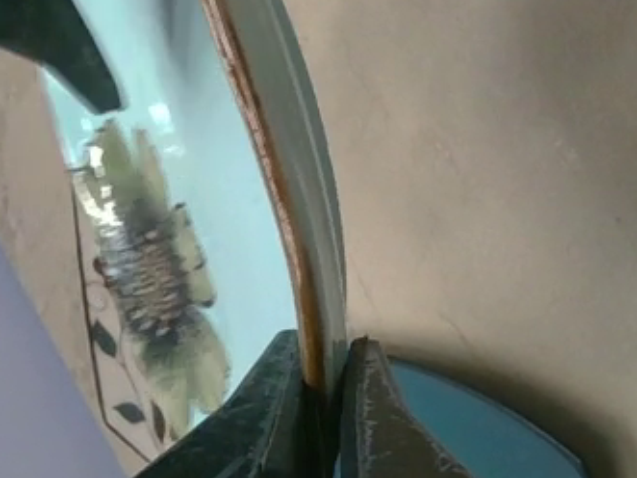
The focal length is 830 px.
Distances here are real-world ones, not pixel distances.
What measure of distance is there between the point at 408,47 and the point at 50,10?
223 mm

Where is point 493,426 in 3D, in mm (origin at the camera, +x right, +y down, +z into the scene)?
(71, 76, 334)

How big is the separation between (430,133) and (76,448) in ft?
1.580

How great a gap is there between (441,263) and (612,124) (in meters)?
0.107

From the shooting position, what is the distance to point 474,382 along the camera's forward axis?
0.368m

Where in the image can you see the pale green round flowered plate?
[164, 110]

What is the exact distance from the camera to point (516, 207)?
0.327 m

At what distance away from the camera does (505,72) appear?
12.40 inches

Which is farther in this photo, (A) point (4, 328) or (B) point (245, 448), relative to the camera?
(A) point (4, 328)

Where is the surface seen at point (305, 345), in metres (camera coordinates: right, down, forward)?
(-0.002, 0.015, 0.121)

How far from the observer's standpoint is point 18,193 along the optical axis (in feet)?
2.361

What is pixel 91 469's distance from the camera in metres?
0.697

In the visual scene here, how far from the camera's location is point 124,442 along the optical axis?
68.6cm

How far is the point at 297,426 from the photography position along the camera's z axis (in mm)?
100

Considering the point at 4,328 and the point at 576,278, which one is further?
the point at 4,328

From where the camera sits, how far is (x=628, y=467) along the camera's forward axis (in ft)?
1.039

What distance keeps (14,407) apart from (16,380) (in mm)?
25

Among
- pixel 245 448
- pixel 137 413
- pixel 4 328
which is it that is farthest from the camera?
pixel 4 328
